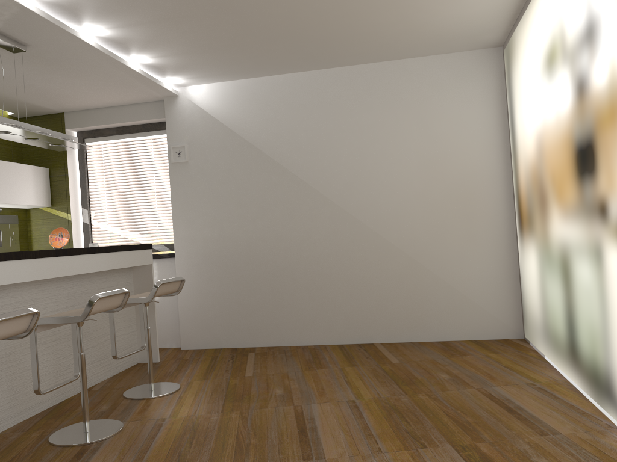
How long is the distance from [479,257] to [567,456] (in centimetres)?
274

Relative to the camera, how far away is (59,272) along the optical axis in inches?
147

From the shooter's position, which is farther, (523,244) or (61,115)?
(61,115)

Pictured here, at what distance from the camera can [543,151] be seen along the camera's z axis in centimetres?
377

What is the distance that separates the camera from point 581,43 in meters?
2.84

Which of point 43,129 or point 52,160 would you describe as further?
point 52,160

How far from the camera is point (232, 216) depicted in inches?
217

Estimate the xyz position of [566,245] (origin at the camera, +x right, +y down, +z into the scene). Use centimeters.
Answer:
(163, 9, 339)

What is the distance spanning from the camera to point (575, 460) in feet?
7.97

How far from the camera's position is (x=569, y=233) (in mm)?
3292

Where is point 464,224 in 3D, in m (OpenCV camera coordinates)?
(1.49, -0.06, 5.09)

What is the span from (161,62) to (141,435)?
322cm

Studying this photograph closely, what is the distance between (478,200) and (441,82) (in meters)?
1.19

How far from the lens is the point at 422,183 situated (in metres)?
5.16

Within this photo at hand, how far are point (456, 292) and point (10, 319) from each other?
388cm

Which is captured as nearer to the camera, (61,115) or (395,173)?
(395,173)

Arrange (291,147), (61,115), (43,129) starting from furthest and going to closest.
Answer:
(61,115)
(291,147)
(43,129)

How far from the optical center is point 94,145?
6.12 metres

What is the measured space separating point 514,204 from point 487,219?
28 centimetres

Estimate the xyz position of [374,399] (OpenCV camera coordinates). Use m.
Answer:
(0.43, 1.11, 3.50)

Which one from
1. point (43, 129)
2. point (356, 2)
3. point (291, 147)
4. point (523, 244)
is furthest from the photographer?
point (291, 147)

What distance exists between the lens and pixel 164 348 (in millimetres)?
5737

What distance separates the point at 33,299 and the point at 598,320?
11.8 feet
